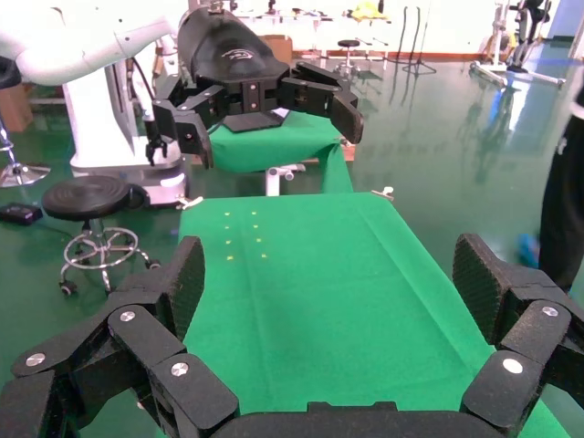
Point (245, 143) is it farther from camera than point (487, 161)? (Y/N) N
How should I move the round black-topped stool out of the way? Roll it slowly on its casters, keeping it upright and clear of anything on the floor.
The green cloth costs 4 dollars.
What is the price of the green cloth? The green cloth costs 4 dollars.
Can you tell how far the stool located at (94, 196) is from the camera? 144.3 centimeters
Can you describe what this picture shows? A black gripper is held over a green cloth-covered table with a few small yellow pieces on it, in a room with a shiny green floor, a round stool and other robotic equipment.
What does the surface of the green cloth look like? It is mostly plain, with faint crease lines running across it.
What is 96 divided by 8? 96 divided by 8 is 12.
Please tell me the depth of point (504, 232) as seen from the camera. 199.7 centimeters
